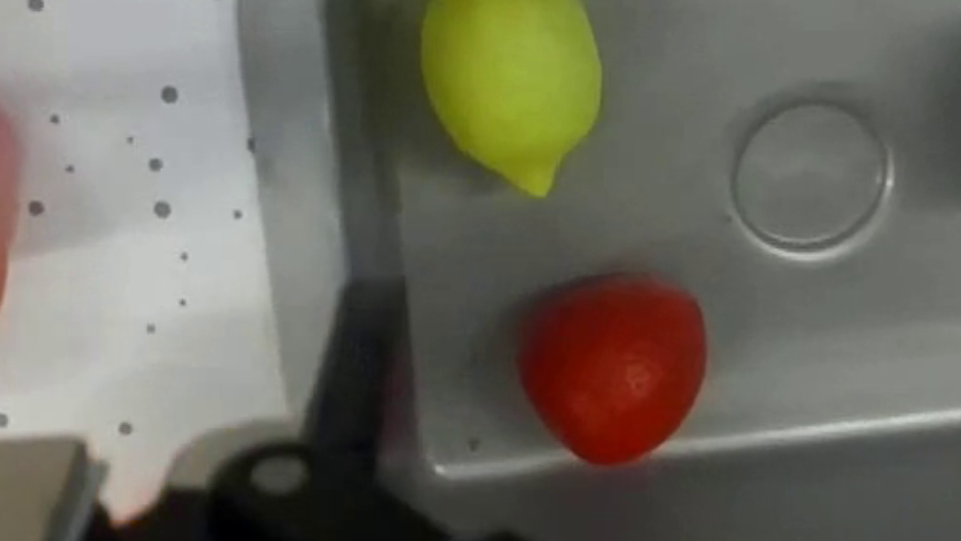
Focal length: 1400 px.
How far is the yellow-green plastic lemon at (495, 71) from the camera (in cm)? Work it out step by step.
Real size: about 3.7 cm
Opposite edges: (423, 71), (600, 71)
Size in the image = 600 - 423 = 177 px
Depth = focal length * real size / size in the image = 1400 * 3.7 / 177 = 29.3 cm
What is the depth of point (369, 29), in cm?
29.1
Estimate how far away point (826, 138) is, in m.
0.34
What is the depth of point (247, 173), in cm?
26.5
